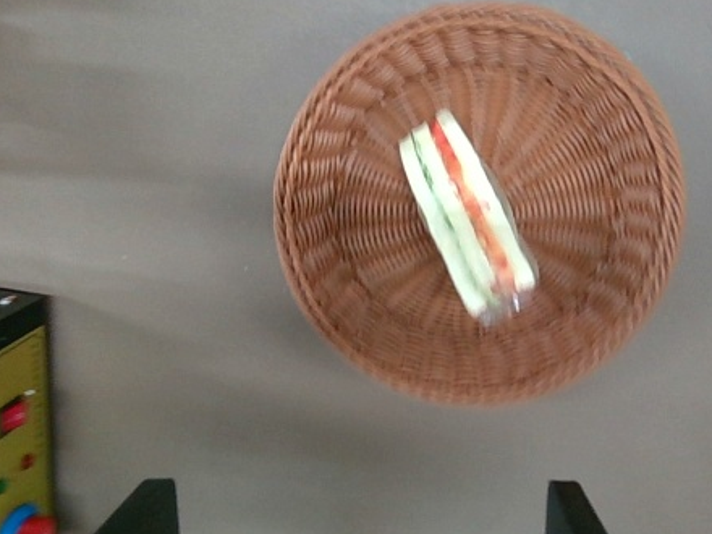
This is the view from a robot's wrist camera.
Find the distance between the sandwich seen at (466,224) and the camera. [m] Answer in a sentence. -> The camera depth at the sandwich seen at (466,224) is 0.407 m.
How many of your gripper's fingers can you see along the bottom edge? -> Two
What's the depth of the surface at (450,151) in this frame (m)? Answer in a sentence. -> From where the picture was taken, the surface at (450,151) is about 0.437 m away.
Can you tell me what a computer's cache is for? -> A cache keeps often-used data close at hand so it can be fetched faster.
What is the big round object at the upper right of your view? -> It is a brown woven basket.
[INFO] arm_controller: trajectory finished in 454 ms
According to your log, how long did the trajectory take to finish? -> 454 ms
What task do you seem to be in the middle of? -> Picking or placing food
